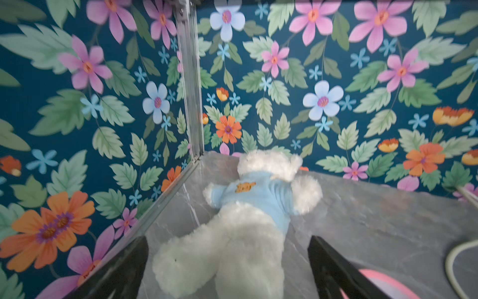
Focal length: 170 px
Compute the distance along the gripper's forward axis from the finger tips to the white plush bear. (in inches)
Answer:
1.7in
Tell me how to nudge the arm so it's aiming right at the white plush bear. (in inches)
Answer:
Right 0.1in / down 2.6in
